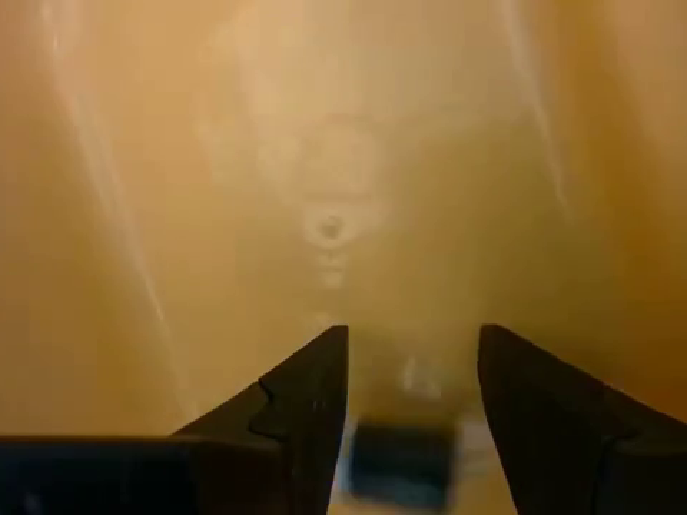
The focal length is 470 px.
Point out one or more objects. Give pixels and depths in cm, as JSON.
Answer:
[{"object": "small dark-bodied bottle", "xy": [401, 461], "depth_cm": 11.2}]

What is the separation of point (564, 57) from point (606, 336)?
0.190ft

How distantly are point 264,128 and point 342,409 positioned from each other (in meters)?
0.068

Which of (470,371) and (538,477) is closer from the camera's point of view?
(538,477)

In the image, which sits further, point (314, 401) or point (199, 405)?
point (199, 405)

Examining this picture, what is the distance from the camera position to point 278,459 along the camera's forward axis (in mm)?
52

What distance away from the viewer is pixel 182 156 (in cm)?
12.3

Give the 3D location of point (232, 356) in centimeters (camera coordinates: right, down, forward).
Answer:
(-3.0, 2.7, 12.8)

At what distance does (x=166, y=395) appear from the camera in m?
0.133

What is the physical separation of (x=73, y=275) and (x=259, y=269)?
0.048 meters

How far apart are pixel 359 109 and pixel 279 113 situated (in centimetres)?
2.0

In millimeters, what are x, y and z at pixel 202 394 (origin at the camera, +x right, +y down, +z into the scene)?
(-39, 38, 133)

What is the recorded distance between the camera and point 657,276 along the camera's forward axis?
0.281 feet

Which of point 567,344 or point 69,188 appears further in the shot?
point 69,188

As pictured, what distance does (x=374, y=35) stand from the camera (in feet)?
0.331

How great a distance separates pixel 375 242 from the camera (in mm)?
109

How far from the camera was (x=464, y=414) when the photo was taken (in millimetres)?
108

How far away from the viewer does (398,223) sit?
10.7 centimetres
